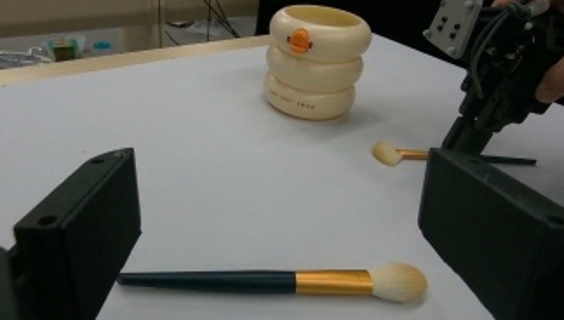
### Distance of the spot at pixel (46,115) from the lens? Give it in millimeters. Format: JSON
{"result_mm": 342}

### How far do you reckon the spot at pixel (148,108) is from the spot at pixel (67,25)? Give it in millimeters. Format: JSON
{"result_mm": 1473}

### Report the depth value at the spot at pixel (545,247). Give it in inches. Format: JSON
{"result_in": 2.8}

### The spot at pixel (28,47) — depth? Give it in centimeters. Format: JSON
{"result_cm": 203.1}

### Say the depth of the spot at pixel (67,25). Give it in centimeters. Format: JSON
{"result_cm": 151.4}

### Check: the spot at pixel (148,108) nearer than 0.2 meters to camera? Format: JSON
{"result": false}

